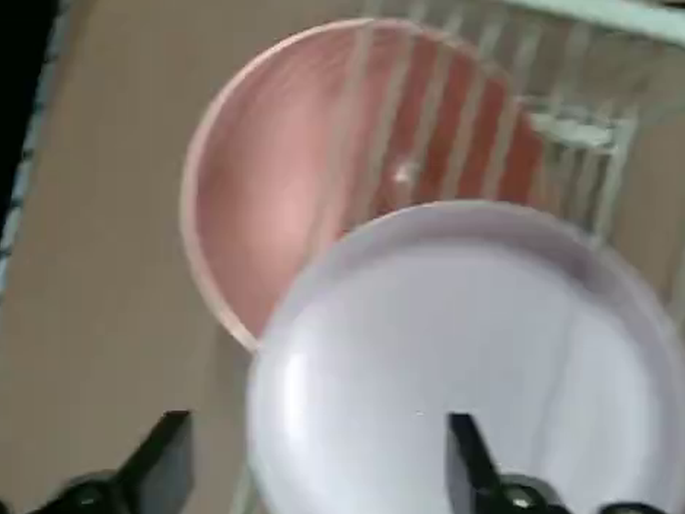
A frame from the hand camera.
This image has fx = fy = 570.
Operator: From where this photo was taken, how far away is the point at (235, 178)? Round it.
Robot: 35 centimetres
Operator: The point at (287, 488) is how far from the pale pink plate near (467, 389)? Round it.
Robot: 9 centimetres
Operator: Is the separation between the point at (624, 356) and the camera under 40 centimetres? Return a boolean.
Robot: True
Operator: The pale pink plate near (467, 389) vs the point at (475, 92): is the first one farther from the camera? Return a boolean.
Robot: False
